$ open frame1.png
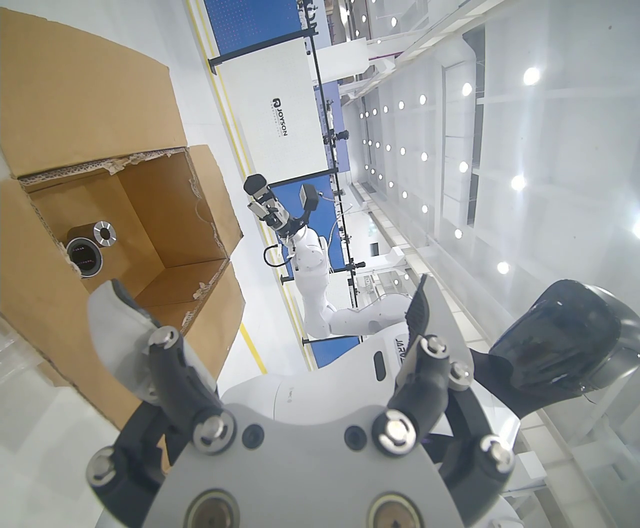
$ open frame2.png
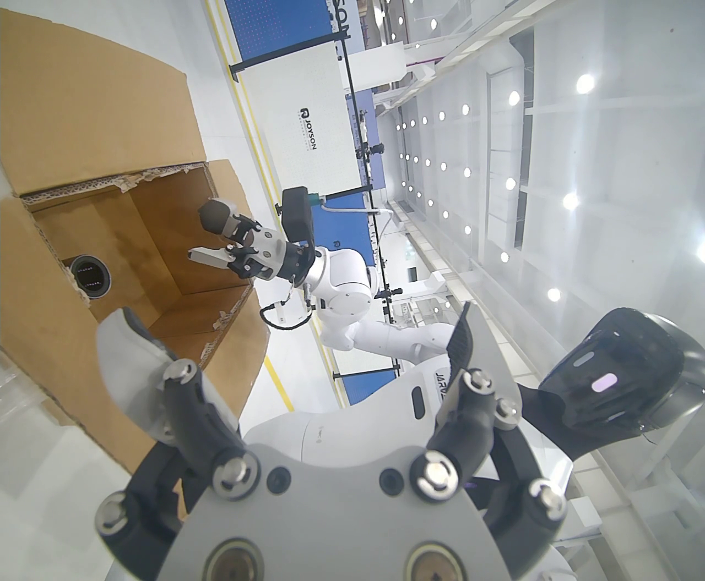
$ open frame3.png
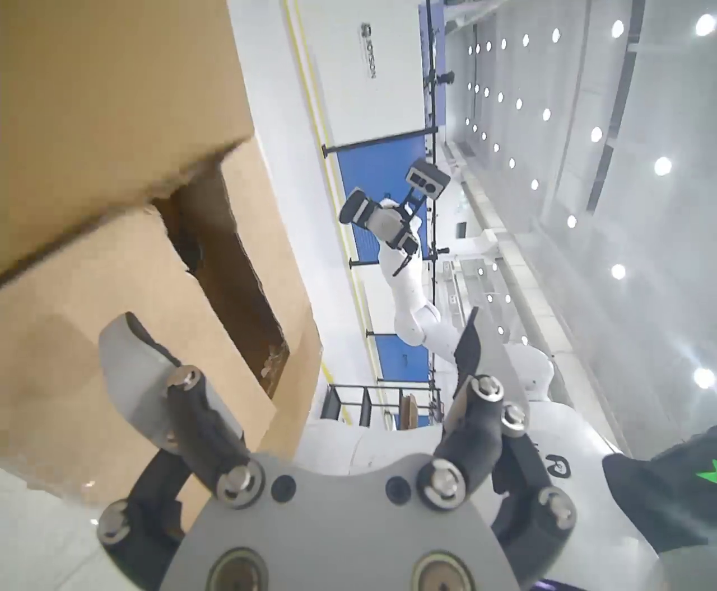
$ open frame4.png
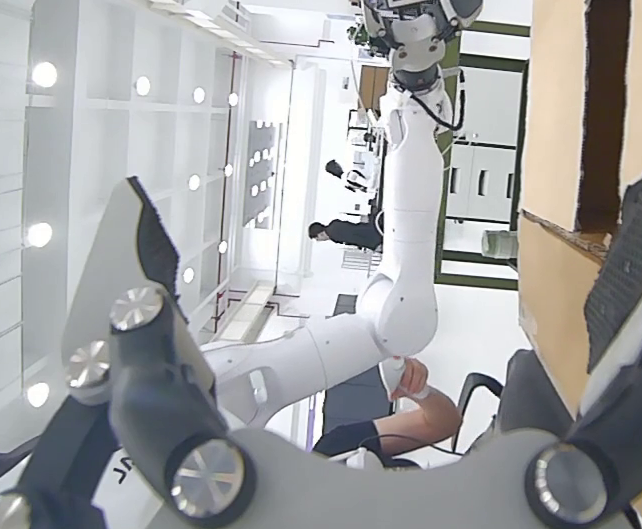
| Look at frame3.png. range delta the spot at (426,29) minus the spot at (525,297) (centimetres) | -333.8 |
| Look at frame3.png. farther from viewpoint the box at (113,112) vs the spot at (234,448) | box at (113,112) |
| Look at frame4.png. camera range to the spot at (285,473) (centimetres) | 6.4 |
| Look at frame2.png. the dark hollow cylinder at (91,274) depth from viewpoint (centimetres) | 28.6 |
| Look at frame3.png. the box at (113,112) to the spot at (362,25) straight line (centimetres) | 287.6 |
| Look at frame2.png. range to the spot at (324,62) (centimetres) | 236.6 |
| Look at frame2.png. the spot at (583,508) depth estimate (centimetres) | 325.8 |
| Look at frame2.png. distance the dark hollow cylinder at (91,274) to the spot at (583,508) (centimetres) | 560.8 |
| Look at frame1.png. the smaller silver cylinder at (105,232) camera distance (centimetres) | 34.1 |
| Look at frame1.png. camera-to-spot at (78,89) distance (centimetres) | 19.9 |
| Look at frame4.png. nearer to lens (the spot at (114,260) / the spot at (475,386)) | spot at (114,260) |
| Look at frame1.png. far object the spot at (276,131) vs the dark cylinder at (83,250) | spot at (276,131) |
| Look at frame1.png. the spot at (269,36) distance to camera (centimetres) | 228.1 |
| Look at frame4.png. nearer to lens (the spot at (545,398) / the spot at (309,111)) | spot at (545,398) |
